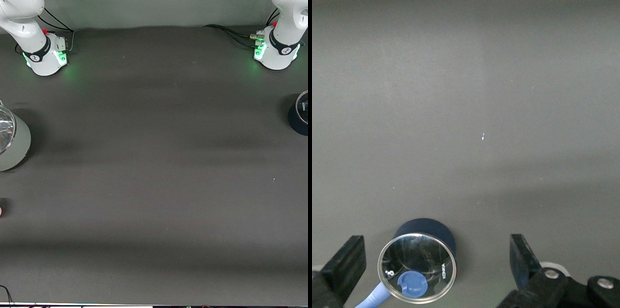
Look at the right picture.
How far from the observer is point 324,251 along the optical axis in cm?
61.2

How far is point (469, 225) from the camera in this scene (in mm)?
599

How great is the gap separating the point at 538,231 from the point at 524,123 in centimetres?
26.2

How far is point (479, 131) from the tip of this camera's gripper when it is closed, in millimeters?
412

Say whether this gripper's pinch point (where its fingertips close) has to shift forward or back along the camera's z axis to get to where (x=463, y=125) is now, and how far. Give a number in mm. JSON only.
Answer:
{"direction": "forward", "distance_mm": 390}

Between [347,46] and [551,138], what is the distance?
0.484m

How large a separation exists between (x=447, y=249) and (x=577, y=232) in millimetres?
318

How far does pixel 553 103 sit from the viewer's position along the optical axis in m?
0.545

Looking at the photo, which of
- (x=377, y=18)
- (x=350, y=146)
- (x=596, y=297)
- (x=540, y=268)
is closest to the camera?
(x=596, y=297)

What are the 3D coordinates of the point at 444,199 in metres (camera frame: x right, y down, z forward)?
(-0.051, 0.107, 0.586)

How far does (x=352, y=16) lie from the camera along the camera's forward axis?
0.507 meters

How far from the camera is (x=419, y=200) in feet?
1.924

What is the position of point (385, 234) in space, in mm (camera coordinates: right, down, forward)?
(-200, 200, 603)

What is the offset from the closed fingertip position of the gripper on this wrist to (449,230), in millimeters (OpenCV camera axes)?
(-23, 120, 437)

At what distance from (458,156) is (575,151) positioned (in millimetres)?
261

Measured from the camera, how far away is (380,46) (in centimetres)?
51.9

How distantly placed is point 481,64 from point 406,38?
0.167m

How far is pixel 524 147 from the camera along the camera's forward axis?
0.563 m

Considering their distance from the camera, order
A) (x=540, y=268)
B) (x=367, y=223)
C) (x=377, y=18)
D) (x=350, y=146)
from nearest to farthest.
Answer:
(x=540, y=268)
(x=377, y=18)
(x=350, y=146)
(x=367, y=223)

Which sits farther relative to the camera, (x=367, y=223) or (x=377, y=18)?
(x=367, y=223)

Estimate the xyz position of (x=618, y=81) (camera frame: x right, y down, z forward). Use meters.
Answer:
(0.320, -0.152, 0.537)

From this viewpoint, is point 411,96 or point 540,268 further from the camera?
point 411,96

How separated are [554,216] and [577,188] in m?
0.085

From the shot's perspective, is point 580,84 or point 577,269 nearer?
point 580,84

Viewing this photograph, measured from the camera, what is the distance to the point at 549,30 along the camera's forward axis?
51.6 centimetres

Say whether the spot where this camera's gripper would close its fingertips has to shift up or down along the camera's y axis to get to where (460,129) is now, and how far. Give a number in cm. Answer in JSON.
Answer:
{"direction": "up", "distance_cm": 11.9}

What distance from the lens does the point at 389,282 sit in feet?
1.736
